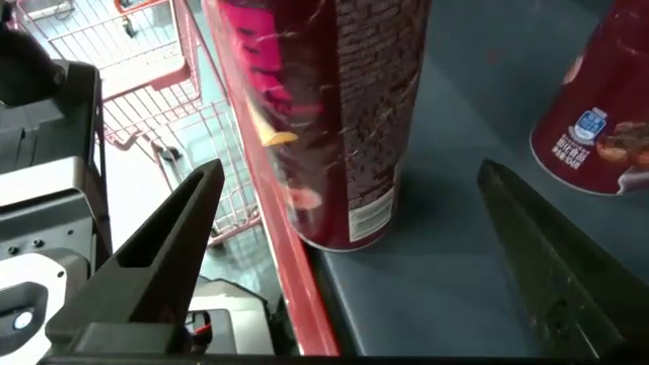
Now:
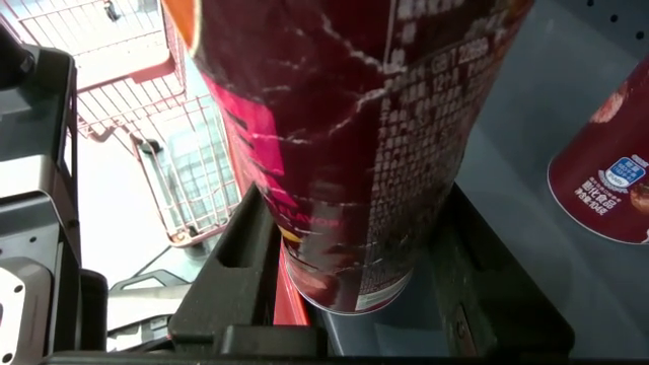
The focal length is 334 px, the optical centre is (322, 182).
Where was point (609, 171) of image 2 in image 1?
[577, 126]
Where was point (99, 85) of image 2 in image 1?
[122, 94]
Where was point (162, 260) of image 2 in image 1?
hidden
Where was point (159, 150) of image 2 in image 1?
[179, 157]
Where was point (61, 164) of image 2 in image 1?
[91, 165]
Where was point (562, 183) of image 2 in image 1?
[541, 143]
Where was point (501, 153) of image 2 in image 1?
[488, 123]
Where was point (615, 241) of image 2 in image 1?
[593, 194]
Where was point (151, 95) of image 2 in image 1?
[170, 102]
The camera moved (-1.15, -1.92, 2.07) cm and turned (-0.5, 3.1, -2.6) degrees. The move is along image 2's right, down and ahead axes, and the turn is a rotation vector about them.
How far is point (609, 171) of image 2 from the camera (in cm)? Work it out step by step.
Same point in image 1: (577, 126)
Lens distortion: small
With the camera's turn undone = (577, 126) rotated by (0.5, -3.1, 2.6) degrees = (552, 136)
Parallax in x = 552 − 609 = -57 px
Pixels from centre = 552 − 322 = 230 px
Depth = (focal length × move right − pixels from centre × move ahead) ÷ parallax = (334 × (-1.15) − 230 × 2.07) ÷ (-57) = (-384.1 − 476.1) ÷ (-57) = -860.2 ÷ (-57) = 15.1 cm
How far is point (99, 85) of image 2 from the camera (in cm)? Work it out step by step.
Same point in image 1: (122, 94)
Lens distortion: small
With the camera's turn undone = (122, 94) rotated by (0.5, -3.1, 2.6) degrees = (101, 78)
Parallax in y = 78 − 85 = -7 px, too small to triangulate
Depth ≈ 57.7 cm
